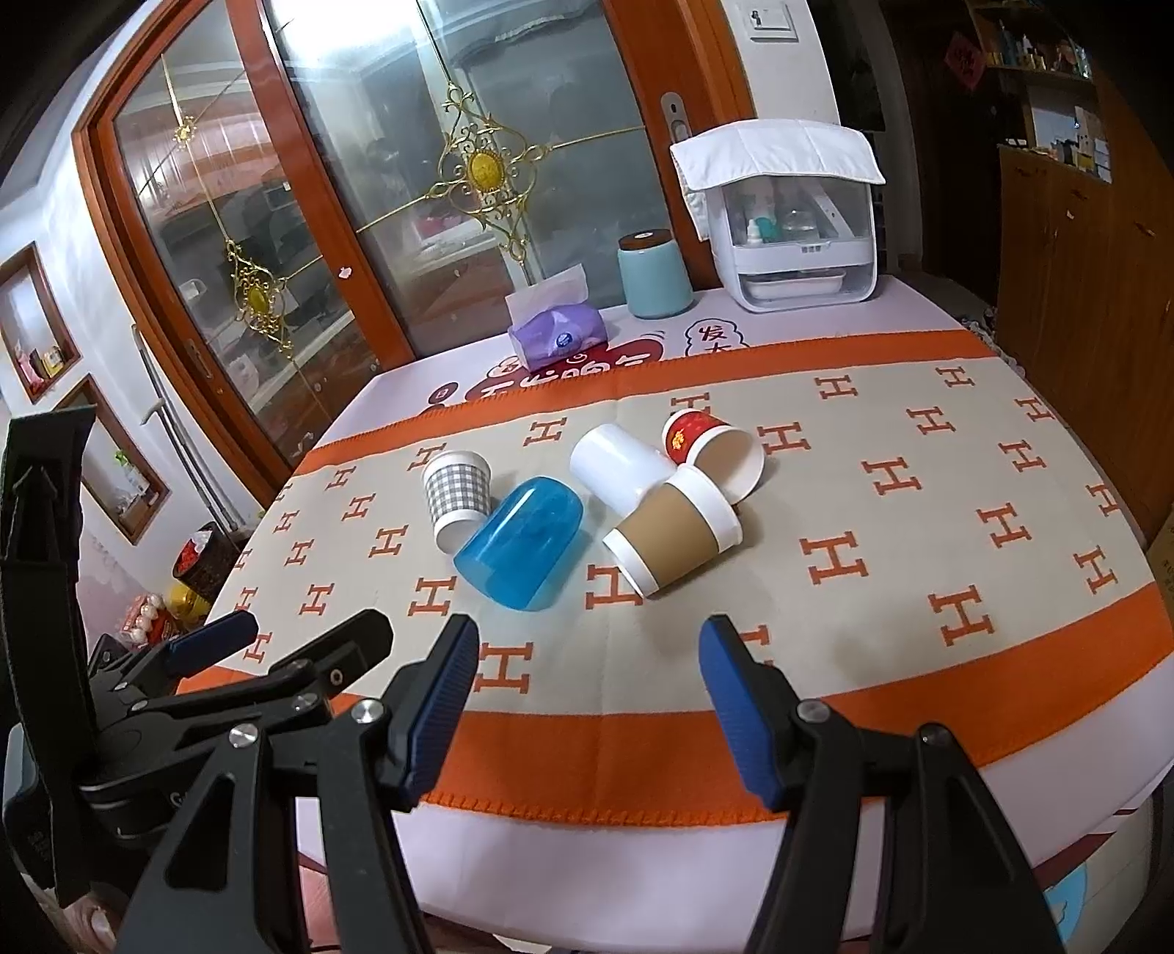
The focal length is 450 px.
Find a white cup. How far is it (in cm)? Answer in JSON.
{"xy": [613, 465], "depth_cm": 37.3}
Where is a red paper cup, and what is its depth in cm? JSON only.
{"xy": [698, 439], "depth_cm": 34.2}
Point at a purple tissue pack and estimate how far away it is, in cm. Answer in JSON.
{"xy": [556, 332], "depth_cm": 63.8}
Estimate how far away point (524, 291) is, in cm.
57.9
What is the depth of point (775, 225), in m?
0.514
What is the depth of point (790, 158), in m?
0.420
